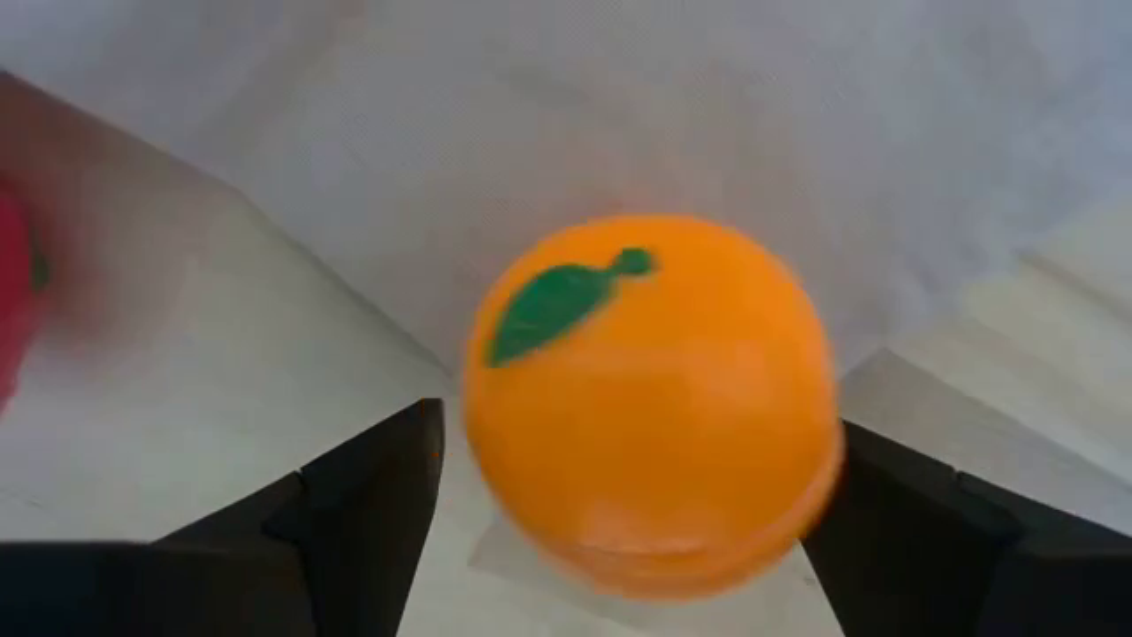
- On screen, must the orange located at (655, 425) move down or up to reach the green leaf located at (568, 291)?
= up
- With fingers that open to 0.08m, is the orange located at (655, 425) too wide for the gripper to close around it?
= No.
- Which way sideways should the cloth located at (890, 131) move so that it sits halfway across the photo horizontally?
= left
- On screen, must the orange located at (655, 425) move down or up to reach the cloth located at (890, 131)?
= up
- Pretend the robot grabs the cloth located at (890, 131) and brings it to the orange located at (655, 425). Does the gripper carry it left or right in the frame?
= left
